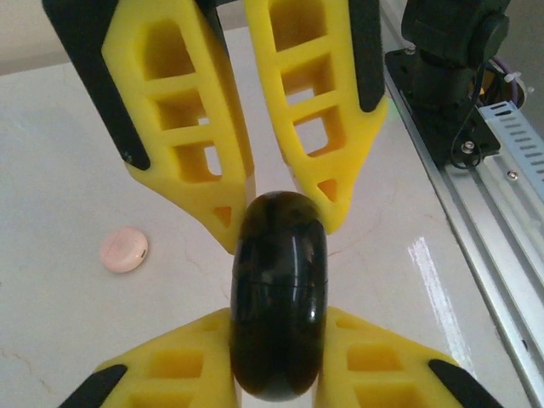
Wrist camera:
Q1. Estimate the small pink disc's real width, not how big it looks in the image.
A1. Something like 1.8 in.

